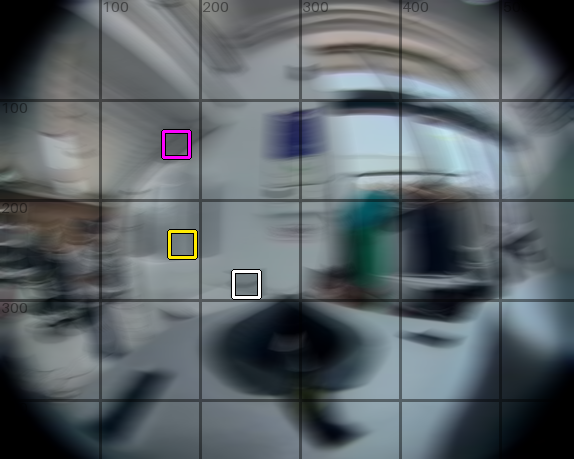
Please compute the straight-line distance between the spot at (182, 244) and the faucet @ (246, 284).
55.0 cm
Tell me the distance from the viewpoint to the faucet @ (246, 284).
80.4 cm
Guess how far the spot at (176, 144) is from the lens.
138.6 cm
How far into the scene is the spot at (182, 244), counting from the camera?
82.3 cm
